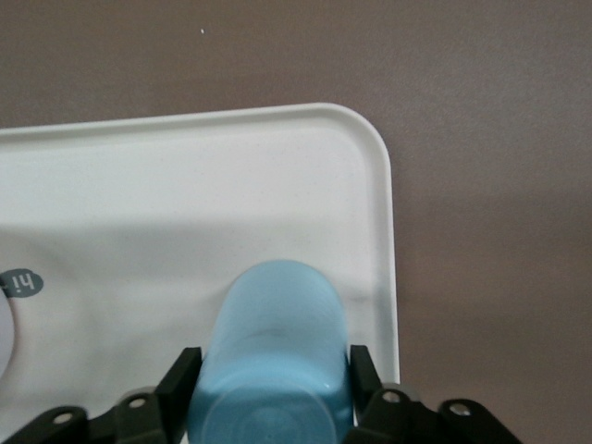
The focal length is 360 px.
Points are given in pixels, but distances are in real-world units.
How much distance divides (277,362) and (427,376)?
0.406 ft

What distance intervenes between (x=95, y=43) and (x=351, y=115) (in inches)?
5.20

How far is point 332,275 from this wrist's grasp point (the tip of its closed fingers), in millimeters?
53

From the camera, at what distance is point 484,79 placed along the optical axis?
0.595 ft

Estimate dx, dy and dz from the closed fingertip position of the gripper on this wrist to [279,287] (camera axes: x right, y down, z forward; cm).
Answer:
(0.1, -3.4, 0.2)

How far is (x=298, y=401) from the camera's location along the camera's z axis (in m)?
0.114

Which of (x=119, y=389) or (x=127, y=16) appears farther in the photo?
(x=119, y=389)

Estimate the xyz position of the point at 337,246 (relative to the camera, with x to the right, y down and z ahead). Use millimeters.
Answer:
(20, 11, 189)

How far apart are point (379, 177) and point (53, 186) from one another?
0.169 metres

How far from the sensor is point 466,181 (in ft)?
0.617

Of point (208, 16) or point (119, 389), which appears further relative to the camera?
point (119, 389)

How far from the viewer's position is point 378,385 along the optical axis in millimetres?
123

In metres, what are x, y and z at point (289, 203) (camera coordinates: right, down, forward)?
(-0.005, -0.011, 0.186)

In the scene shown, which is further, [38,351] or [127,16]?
[38,351]

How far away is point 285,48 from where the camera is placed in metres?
0.178

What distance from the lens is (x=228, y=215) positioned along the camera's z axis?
18.7cm

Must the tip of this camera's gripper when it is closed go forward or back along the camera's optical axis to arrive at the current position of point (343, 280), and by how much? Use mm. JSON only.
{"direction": "forward", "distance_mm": 28}

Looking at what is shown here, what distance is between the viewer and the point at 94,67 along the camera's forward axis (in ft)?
0.584

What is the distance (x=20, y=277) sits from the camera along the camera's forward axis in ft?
0.622

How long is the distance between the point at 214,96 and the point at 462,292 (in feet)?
0.551

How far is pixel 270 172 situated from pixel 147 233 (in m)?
0.072

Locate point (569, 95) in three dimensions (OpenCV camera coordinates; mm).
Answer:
(139, -67, 183)

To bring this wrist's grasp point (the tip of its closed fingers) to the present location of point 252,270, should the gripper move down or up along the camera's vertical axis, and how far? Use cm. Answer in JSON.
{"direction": "up", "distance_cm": 3.9}

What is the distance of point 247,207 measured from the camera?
0.186 m

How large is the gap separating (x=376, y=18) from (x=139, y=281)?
0.182 metres
